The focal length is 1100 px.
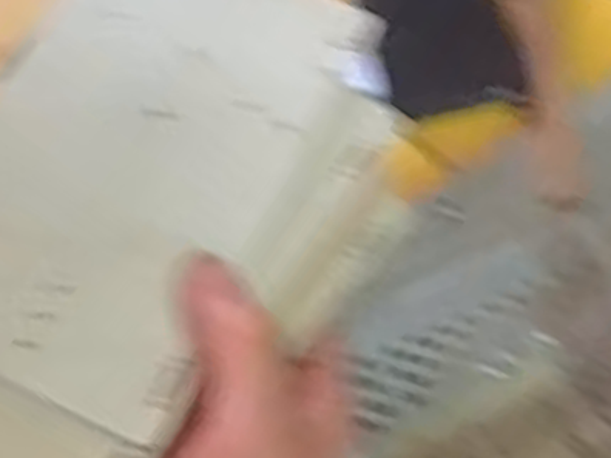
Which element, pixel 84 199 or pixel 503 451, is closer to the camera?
pixel 84 199

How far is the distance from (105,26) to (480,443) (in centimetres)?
60.6

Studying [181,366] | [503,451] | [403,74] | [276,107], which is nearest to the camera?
[181,366]

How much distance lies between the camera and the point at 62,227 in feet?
1.125

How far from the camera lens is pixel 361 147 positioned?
14.62 inches

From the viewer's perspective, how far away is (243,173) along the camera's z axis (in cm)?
36.2

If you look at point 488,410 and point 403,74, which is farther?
point 488,410

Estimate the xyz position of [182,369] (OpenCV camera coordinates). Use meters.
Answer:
(-0.037, 0.042, 0.335)

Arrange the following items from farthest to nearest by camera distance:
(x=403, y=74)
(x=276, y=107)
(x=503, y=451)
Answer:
(x=503, y=451) → (x=403, y=74) → (x=276, y=107)

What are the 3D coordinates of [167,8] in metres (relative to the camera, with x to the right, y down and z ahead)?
(-0.047, -0.075, 0.373)

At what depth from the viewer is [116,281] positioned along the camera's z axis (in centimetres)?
34.1

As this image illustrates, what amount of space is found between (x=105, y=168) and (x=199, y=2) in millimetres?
69

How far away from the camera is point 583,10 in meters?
0.574

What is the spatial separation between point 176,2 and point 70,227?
0.289 feet

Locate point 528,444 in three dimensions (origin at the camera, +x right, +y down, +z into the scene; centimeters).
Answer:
(17.8, 17.3, 87.5)

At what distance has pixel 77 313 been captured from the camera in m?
0.338

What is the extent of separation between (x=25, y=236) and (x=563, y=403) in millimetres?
637

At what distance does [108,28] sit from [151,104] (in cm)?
2.9

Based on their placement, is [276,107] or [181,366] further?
[276,107]

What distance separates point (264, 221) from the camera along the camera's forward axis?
14.07 inches

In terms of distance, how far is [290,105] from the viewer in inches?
14.74

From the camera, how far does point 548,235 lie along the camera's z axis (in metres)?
0.938

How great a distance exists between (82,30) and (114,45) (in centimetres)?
1.1
